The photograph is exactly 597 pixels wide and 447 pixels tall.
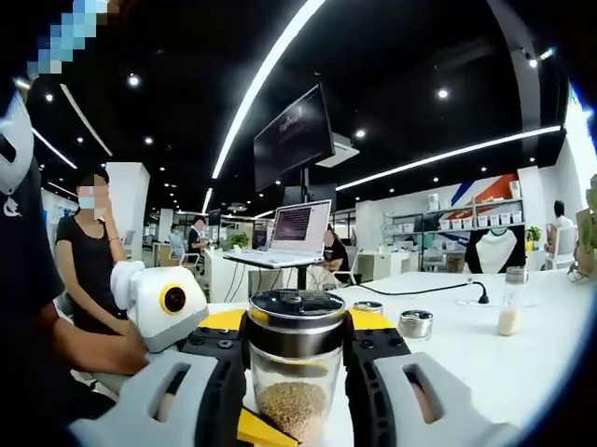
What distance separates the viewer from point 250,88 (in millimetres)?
1718

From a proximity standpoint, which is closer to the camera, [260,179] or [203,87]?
[260,179]

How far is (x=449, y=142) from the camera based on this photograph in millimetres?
2892

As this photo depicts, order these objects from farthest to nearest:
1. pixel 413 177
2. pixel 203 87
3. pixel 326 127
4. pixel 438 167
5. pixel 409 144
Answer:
pixel 413 177
pixel 438 167
pixel 409 144
pixel 203 87
pixel 326 127

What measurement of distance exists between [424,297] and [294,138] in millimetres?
806

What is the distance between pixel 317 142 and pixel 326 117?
105mm

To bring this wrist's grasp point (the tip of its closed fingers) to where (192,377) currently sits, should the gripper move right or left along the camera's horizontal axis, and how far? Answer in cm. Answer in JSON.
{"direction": "left", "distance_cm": 4.5}

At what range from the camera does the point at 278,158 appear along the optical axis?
0.919 metres

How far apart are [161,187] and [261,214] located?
3725 millimetres

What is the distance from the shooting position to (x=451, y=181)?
4093 mm

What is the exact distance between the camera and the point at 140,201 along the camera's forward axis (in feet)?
12.485

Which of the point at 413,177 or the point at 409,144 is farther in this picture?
the point at 413,177

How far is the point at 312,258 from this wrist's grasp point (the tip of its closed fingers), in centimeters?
60.5

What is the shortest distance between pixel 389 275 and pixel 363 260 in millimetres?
830

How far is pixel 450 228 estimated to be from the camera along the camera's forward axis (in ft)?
12.683

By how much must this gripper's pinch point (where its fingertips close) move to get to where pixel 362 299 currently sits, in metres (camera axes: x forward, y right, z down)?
(0.431, 0.194, 0.183)

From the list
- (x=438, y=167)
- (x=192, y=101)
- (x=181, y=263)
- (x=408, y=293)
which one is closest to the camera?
(x=408, y=293)

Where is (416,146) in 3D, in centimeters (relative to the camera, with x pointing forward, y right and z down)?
(339.2, 254.6, -163.1)

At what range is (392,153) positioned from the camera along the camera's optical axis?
3.800 metres

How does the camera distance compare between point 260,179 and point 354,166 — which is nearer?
point 260,179

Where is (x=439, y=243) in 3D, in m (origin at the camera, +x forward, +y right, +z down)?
(4.128, 3.731, 0.528)

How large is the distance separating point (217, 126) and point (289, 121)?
294.9 centimetres

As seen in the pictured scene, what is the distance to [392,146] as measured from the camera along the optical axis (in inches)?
140.49

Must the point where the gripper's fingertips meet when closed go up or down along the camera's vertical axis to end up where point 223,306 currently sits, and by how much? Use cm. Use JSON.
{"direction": "down", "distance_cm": 16.1}

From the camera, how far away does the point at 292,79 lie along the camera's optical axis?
7.213ft

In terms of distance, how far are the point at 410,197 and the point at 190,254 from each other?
18.905 feet

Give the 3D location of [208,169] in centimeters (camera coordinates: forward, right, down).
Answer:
(473.4, -233.9, -144.6)
